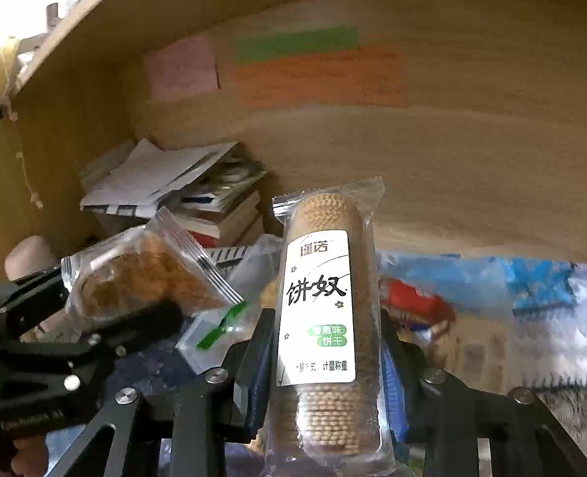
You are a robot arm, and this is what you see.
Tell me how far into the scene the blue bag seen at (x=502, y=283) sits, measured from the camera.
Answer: About 11.4 inches.
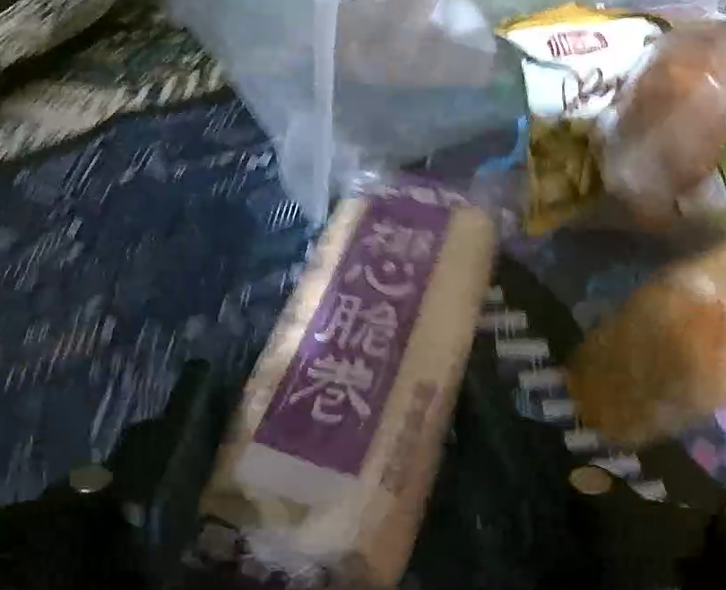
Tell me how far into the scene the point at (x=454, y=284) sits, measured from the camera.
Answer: About 4.5 inches.
